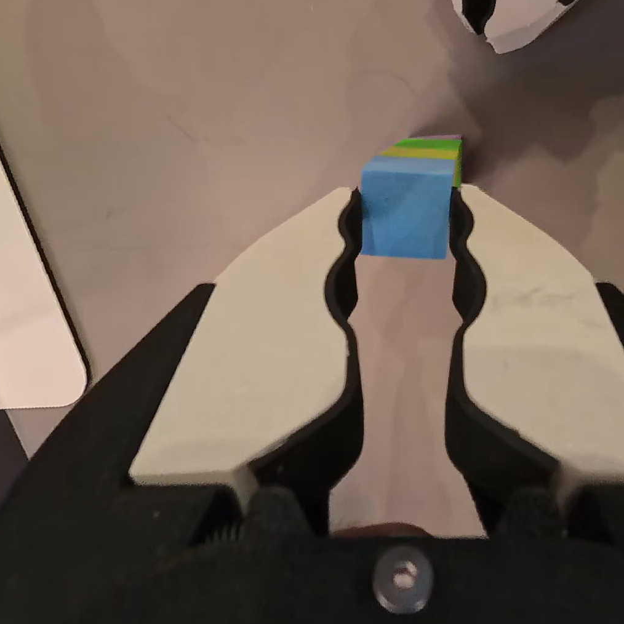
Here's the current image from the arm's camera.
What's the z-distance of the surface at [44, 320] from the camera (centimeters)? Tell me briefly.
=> Around 33.8 centimeters.
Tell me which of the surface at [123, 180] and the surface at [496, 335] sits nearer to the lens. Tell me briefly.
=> The closer one is the surface at [496, 335].
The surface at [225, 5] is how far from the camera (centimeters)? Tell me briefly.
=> The camera is 21.8 centimeters from the surface at [225, 5].
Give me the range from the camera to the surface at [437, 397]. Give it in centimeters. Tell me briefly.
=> That's 27.9 centimeters.
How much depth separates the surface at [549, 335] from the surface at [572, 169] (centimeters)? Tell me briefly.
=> Depth difference is 12.2 centimeters.
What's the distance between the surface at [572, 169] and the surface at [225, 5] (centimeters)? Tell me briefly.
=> Looks like 17.5 centimeters.
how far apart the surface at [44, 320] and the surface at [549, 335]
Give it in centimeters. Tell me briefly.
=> Estimated: 32.4 centimeters.
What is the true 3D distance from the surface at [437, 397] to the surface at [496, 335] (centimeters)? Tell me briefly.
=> approx 20.8 centimeters
